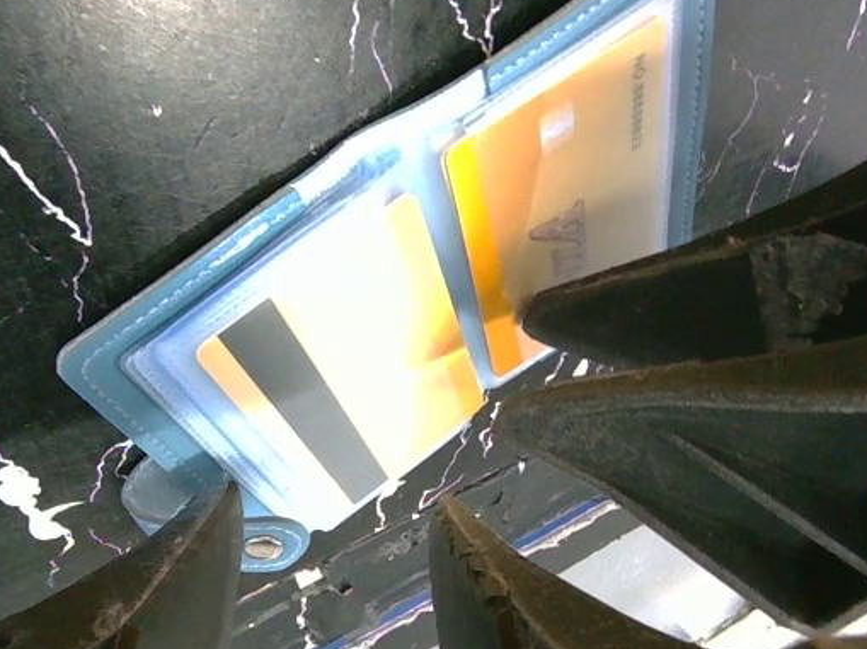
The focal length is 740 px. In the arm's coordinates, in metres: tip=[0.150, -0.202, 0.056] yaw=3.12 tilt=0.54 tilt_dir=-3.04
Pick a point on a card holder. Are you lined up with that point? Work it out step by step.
Card holder: pixel (292, 370)
Going straight down, the gripper lands at: (265, 403)
Gap right in the image ≈ 0.007 m
Gap up in the image ≈ 0.007 m
Image right, in the arm's axes = (cos(yaw), sin(yaw)) = (cos(3.12), sin(3.12)) = (-1.000, 0.022)
Image up, in the arm's axes = (-sin(yaw), cos(yaw)) = (-0.022, -1.000)
Move = gap right × image right + gap up × image up = 0.007 × (-1.000, 0.022) + 0.007 × (-0.022, -1.000) = (-0.007, -0.007) m
Goal = tip + move = (0.150, -0.202) + (-0.007, -0.007) = (0.143, -0.209) m
Length of the move = √((-0.007)² + (-0.007)²) = 0.010 m
Lined up (within 0.02 m)? 0.010 < 0.02, so yes
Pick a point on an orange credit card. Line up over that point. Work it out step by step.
Orange credit card: pixel (557, 167)
Going straight down, the gripper lands at: (265, 403)
Gap right in the image ≈ 0.076 m
Gap up in the image ≈ 0.038 m
Image right, in the arm's axes = (cos(yaw), sin(yaw)) = (cos(3.12), sin(3.12)) = (-1.000, 0.022)
Image up, in the arm's axes = (-sin(yaw), cos(yaw)) = (-0.022, -1.000)
Move = gap right × image right + gap up × image up = 0.076 × (-1.000, 0.022) + 0.038 × (-0.022, -1.000) = (-0.077, -0.036) m
Goal = tip + move = (0.150, -0.202) + (-0.077, -0.036) = (0.073, -0.238) m
Length of the move = √((-0.077)² + (-0.036)²) = 0.085 m
Lined up before moving (within 0.02 m)? 0.085 ≥ 0.02, so no
